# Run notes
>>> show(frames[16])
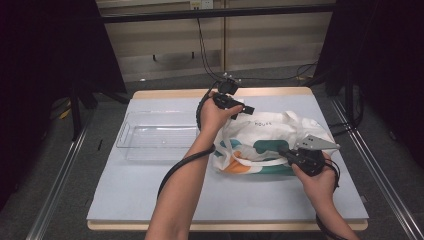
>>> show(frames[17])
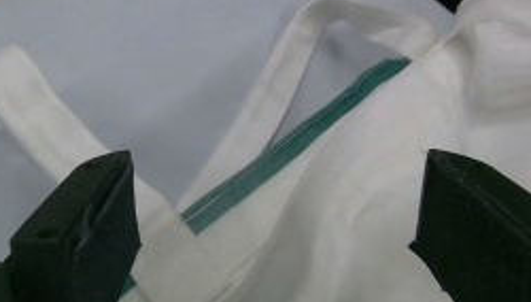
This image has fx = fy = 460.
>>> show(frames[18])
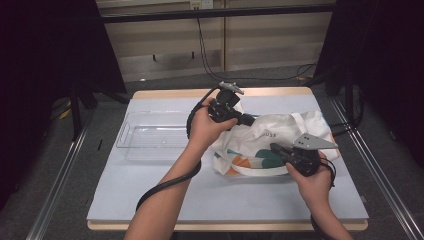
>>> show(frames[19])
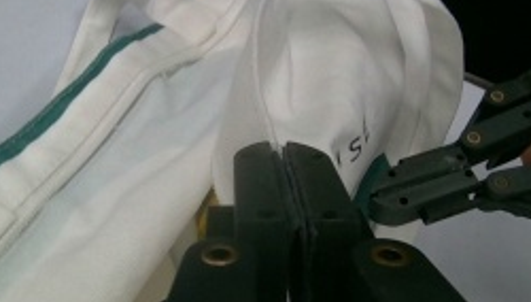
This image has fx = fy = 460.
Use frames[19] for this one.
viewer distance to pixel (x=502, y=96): 0.194 m.
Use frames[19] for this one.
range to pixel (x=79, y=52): 0.327 m.
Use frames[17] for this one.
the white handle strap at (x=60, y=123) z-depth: 0.166 m.
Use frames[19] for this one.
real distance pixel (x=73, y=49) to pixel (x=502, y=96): 0.276 m.
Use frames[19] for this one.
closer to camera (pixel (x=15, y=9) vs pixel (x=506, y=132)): Pixel (x=506, y=132).
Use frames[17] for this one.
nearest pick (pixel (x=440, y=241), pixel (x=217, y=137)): Pixel (x=440, y=241).
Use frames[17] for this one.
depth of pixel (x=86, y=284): 0.071 m.
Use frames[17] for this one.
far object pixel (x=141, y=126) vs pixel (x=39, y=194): Pixel (x=141, y=126).
